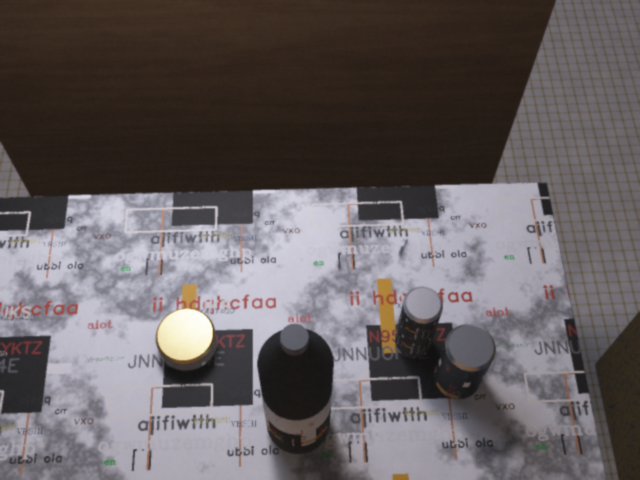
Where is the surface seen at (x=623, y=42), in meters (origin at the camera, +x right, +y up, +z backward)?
(0.975, 0.635, -2.688)

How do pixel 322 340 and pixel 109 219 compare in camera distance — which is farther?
pixel 109 219

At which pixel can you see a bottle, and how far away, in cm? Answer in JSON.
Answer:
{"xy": [296, 388], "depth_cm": 92.7}

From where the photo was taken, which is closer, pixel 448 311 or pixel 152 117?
pixel 448 311

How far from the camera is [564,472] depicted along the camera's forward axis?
3.712 feet

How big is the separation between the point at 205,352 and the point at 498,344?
1.390ft

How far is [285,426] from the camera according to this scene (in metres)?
1.034

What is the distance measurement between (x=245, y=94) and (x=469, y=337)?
643 mm

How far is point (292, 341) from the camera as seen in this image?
2.908 ft

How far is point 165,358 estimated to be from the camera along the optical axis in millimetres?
1174

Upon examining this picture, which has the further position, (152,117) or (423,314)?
(152,117)

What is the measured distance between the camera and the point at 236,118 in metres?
1.549

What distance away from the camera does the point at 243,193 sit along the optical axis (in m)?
1.342

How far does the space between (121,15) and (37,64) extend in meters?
0.195

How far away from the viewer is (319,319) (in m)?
1.237

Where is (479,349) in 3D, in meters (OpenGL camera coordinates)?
(0.207, -0.142, -1.086)

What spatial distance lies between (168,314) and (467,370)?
432mm

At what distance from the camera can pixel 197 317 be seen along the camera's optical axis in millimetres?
1199
